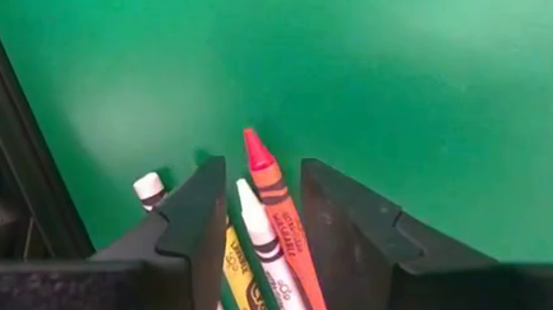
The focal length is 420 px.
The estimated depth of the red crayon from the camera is 5 in.
